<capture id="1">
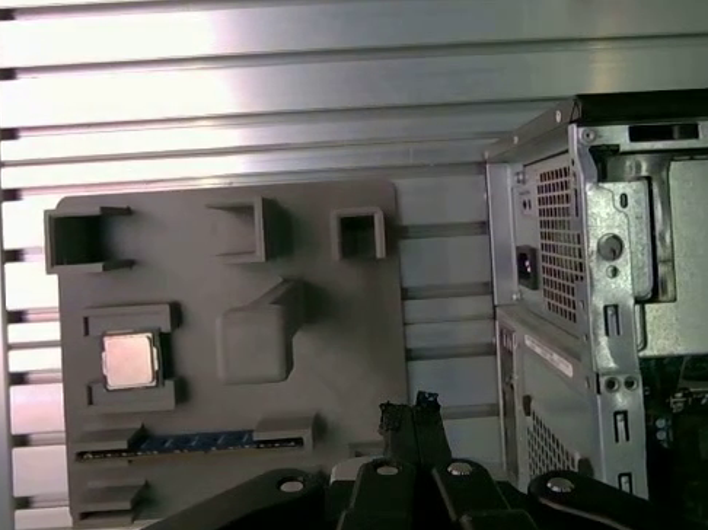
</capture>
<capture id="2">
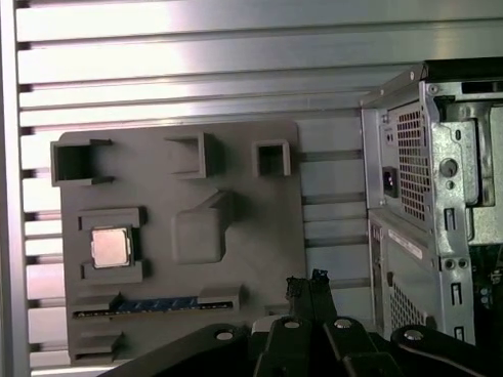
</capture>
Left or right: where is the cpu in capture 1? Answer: left
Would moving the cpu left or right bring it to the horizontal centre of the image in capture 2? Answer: right
